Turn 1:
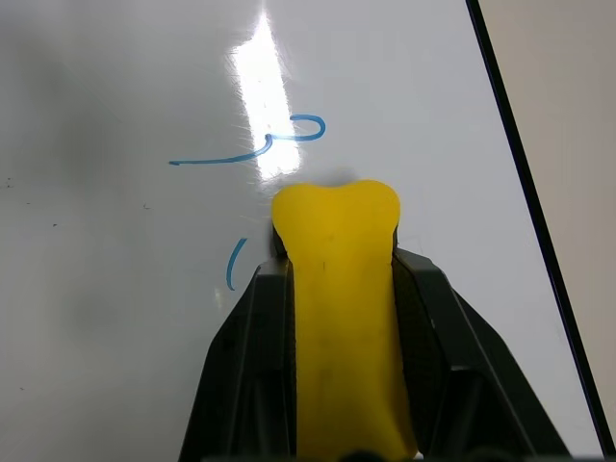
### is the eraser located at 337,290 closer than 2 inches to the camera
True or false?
false

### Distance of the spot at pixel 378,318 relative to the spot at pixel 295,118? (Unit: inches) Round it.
3

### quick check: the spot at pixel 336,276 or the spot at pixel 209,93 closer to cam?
spot at pixel 336,276

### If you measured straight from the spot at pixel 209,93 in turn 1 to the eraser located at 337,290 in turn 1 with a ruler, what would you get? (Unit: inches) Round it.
3

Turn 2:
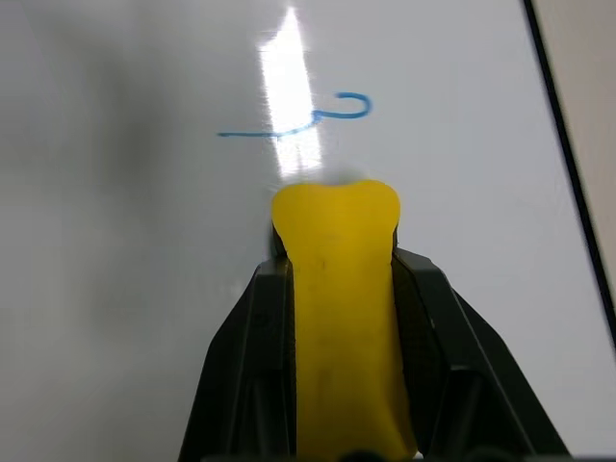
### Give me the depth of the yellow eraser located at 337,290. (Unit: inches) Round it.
3

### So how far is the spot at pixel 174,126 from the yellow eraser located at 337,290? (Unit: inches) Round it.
3

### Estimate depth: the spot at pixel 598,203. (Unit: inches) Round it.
5

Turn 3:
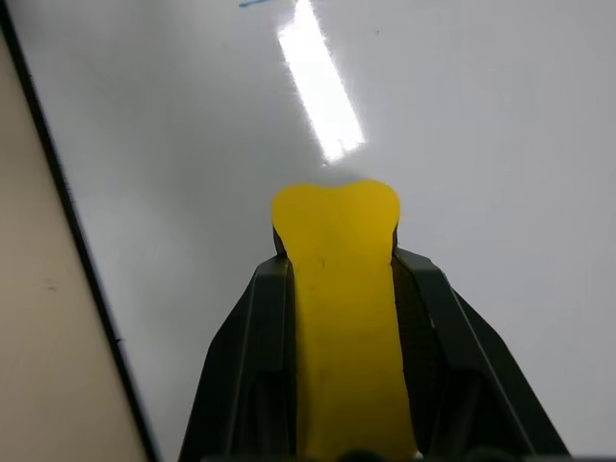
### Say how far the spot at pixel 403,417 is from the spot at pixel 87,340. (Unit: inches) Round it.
4

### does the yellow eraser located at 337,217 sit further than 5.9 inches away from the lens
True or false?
false

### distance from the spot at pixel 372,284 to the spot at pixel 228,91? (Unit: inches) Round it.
3

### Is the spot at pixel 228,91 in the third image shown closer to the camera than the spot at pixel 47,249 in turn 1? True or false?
false

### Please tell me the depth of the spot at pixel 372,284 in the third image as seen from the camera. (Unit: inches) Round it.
3

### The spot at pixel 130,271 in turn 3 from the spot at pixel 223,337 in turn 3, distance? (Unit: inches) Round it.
3

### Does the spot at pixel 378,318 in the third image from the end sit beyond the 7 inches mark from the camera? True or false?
false

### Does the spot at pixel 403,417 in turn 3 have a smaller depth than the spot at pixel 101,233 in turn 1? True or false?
true

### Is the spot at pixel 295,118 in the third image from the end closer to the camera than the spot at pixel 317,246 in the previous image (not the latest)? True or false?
false

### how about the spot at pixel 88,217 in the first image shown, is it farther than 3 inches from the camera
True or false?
true

